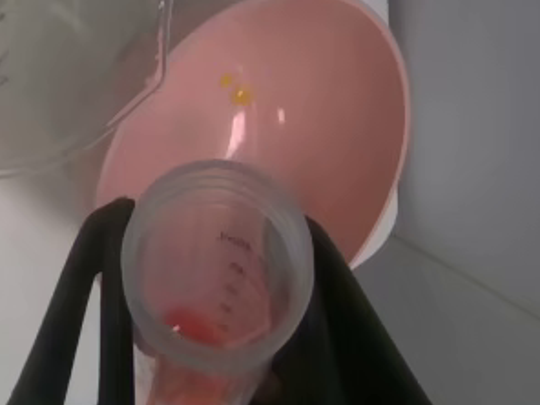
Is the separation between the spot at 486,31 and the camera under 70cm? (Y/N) Y
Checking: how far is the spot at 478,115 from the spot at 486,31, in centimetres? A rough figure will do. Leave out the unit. 5
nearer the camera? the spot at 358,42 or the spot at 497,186 spot at 358,42
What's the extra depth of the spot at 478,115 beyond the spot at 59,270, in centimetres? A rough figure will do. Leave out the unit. 7
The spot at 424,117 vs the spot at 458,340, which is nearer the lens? spot at 424,117
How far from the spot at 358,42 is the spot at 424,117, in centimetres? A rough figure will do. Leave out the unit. 14
